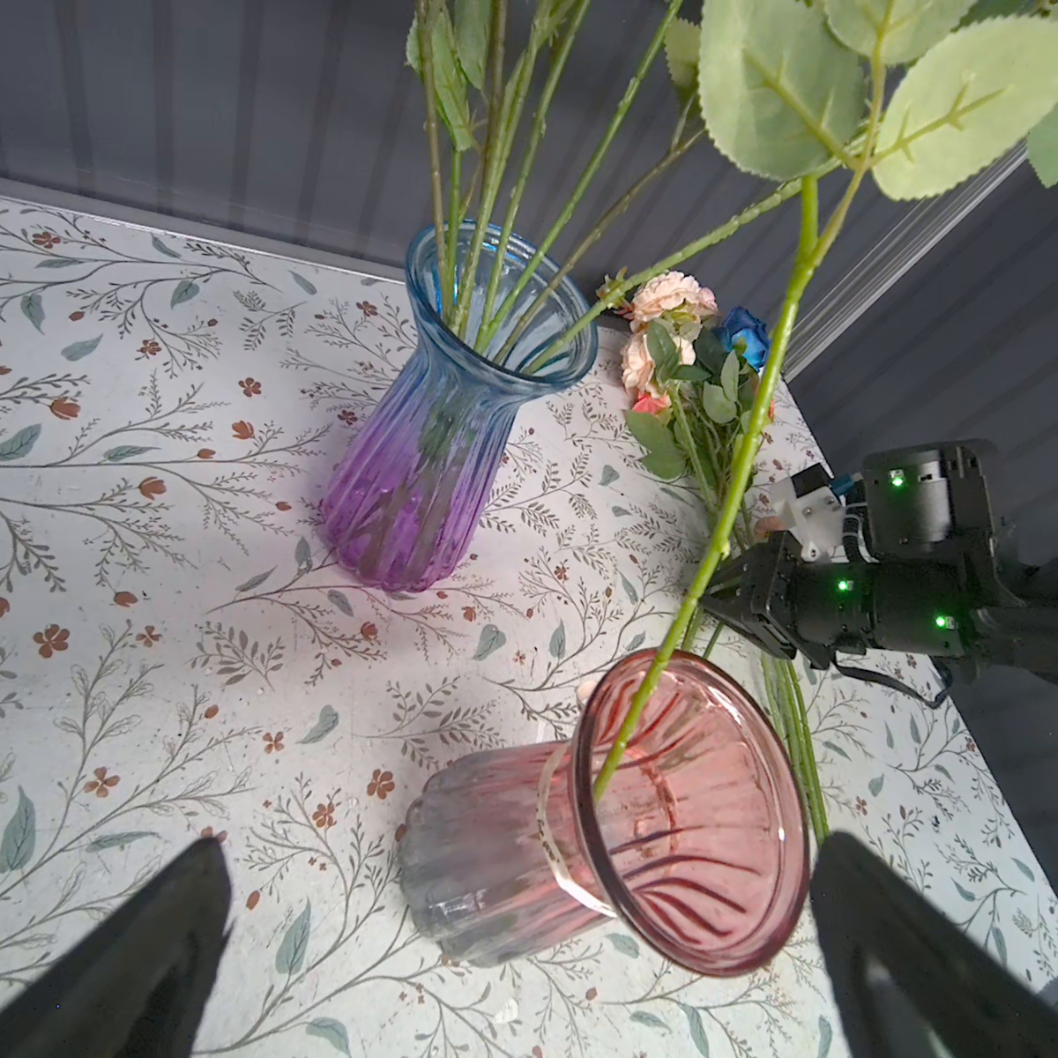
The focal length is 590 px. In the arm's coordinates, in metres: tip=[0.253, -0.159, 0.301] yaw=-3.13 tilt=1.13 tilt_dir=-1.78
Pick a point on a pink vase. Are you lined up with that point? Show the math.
Pink vase: pixel (681, 825)
Spot straight below the gripper: (283, 949)
Error right in the image ≈ 0.133 m
Error up in the image ≈ 0.035 m
Image right, in the arm's axes = (cos(yaw), sin(yaw)) = (cos(-3.13), sin(-3.13)) = (-1.000, -0.012)
Image up, in the arm's axes = (-sin(yaw), cos(yaw)) = (0.012, -1.000)
Move = error right × image right + error up × image up = 0.133 × (-1.000, -0.012) + 0.035 × (0.012, -1.000) = (-0.133, -0.037) m
New position = tip + move = (0.253, -0.159) + (-0.133, -0.037) = (0.120, -0.196) m
Length of the move = √((-0.133)² + (-0.037)²) = 0.138 m
Lined up (within 0.02 m)? 0.138 ≥ 0.02, so no
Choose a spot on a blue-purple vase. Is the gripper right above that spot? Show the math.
Blue-purple vase: pixel (435, 459)
Spot straight below the gripper: (283, 949)
Error right in the image ≈ 0.019 m
Error up in the image ≈ 0.206 m
Image right, in the arm's axes = (cos(yaw), sin(yaw)) = (cos(-3.13), sin(-3.13)) = (-1.000, -0.012)
Image up, in the arm's axes = (-sin(yaw), cos(yaw)) = (0.012, -1.000)
Move = error right × image right + error up × image up = 0.019 × (-1.000, -0.012) + 0.206 × (0.012, -1.000) = (-0.017, -0.206) m
New position = tip + move = (0.253, -0.159) + (-0.017, -0.206) = (0.236, -0.365) m
Length of the move = √((-0.017)² + (-0.206)²) = 0.207 m
Lined up (within 0.02 m)? 0.207 ≥ 0.02, so no
